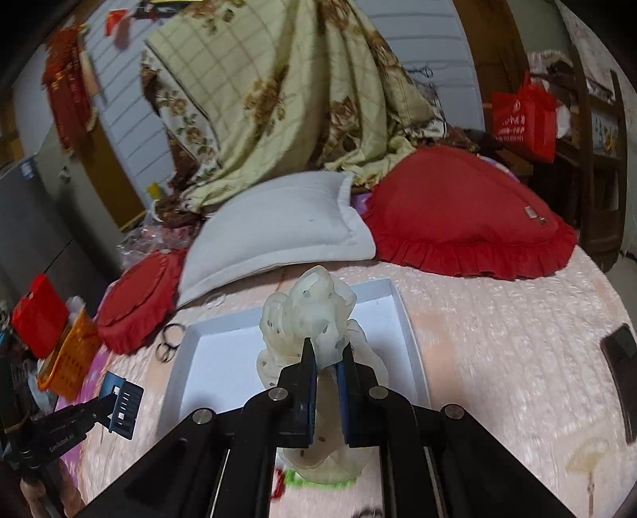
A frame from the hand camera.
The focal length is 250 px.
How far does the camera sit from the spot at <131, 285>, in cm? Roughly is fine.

It's roughly 48 centimeters from the lens.

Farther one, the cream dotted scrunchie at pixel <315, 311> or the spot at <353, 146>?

I think the spot at <353, 146>.

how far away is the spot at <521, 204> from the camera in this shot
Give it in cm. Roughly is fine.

Looks like 27 centimeters.

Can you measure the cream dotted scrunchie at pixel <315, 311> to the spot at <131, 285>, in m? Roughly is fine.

That's roughly 0.59 meters.

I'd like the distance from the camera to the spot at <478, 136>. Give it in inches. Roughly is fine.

About 30 inches.

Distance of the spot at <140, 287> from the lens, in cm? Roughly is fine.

It's roughly 45 centimeters from the lens.

